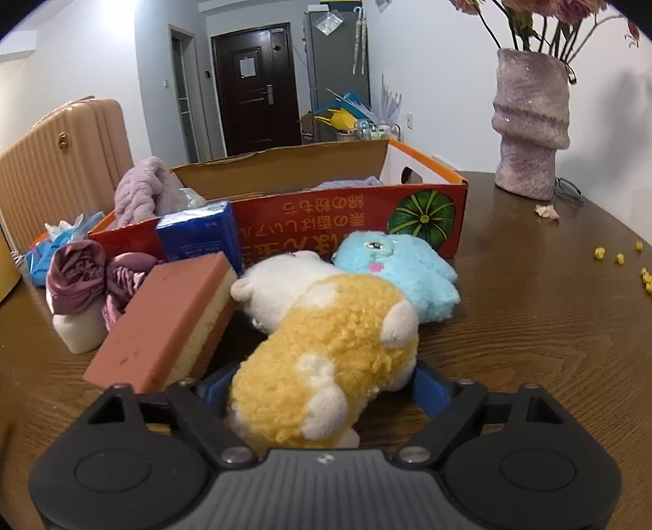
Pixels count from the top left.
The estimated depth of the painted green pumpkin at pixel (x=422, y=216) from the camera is 22.9 cm.
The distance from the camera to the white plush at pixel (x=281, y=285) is 14.9 cm.
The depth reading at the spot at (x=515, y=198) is 38.8 cm.
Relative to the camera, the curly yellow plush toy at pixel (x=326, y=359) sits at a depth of 10.3 cm.
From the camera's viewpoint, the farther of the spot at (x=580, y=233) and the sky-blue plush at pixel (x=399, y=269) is the spot at (x=580, y=233).
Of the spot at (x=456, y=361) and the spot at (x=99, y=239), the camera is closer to the spot at (x=456, y=361).
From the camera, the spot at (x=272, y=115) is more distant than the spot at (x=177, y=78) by 142.0 cm.
